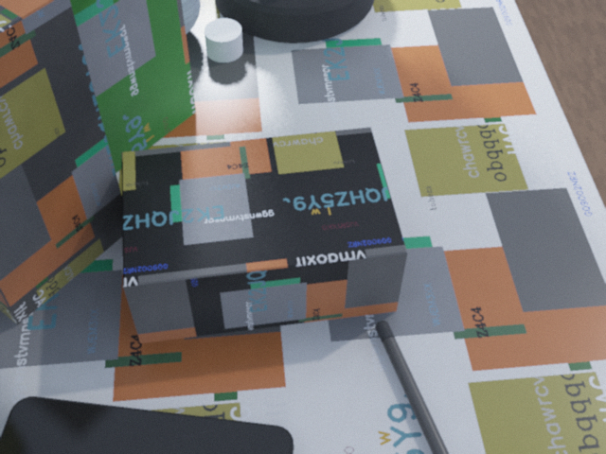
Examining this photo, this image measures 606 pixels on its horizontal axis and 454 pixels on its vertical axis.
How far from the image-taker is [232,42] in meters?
0.626

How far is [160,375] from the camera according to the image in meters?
0.464

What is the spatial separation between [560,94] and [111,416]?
1445mm

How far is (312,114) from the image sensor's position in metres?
0.602

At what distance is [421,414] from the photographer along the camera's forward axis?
17.37 inches

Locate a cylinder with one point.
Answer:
(223, 40)

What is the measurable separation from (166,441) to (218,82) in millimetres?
303

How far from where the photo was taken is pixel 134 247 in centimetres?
44.4

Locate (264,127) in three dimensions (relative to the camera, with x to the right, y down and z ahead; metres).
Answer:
(-0.029, -0.076, 0.594)

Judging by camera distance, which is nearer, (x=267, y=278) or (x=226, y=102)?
(x=267, y=278)

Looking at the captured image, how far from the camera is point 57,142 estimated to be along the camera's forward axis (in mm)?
430

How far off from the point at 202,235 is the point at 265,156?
0.233 ft

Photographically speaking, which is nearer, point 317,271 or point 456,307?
point 317,271

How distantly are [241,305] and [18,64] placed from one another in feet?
0.591

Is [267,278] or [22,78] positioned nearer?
[22,78]

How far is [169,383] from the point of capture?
1.511ft

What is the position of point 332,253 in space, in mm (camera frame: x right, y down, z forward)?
(17, 15, 442)

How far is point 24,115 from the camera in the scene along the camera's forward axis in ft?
1.315
